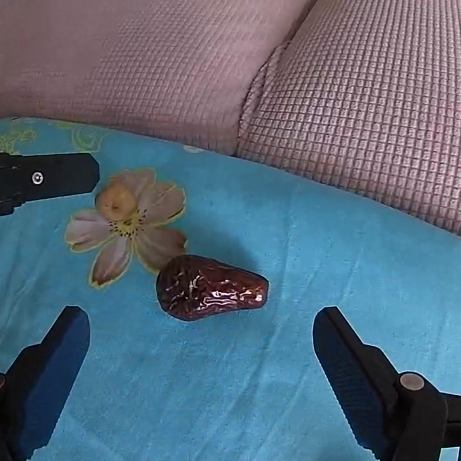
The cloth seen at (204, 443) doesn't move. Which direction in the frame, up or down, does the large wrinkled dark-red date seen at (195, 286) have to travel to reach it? down
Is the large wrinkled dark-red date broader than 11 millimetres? yes
